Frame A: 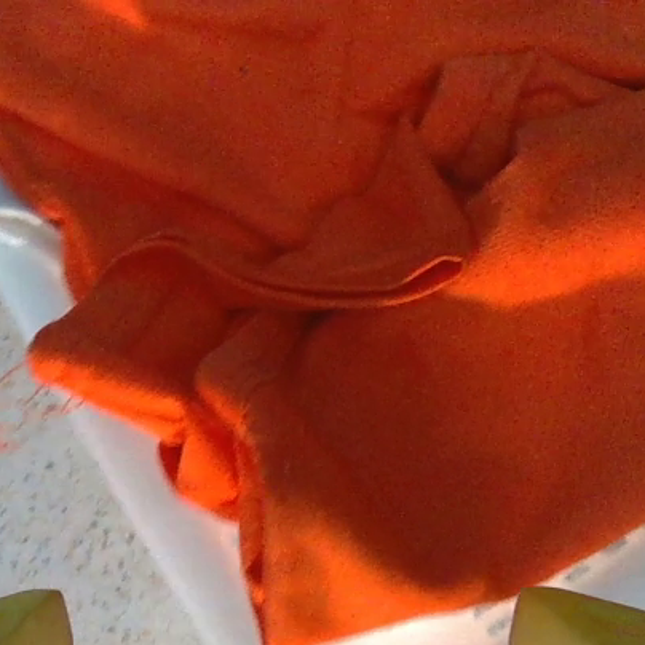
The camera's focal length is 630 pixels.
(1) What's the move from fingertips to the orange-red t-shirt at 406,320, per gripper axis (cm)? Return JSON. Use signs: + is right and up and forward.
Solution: {"right_cm": 2.9, "up_cm": 2.0, "forward_cm": 7.7}
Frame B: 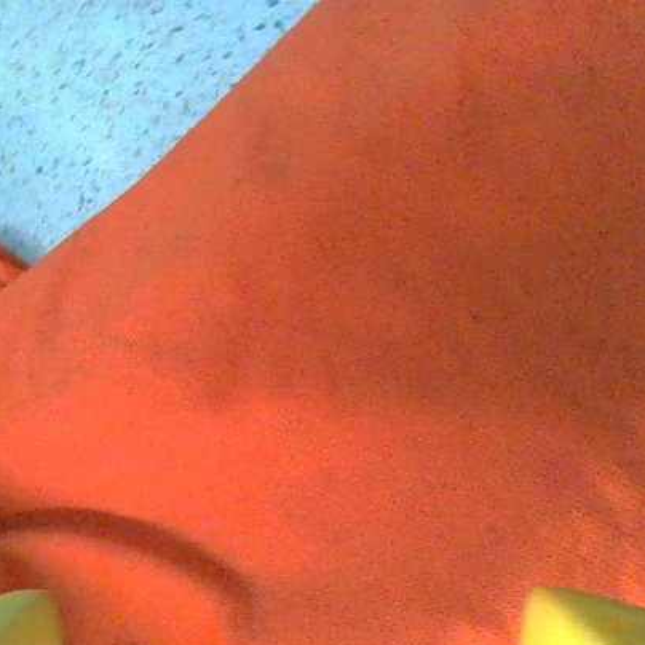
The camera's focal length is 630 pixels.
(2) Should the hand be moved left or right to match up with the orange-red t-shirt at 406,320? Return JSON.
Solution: {"answer": "right"}
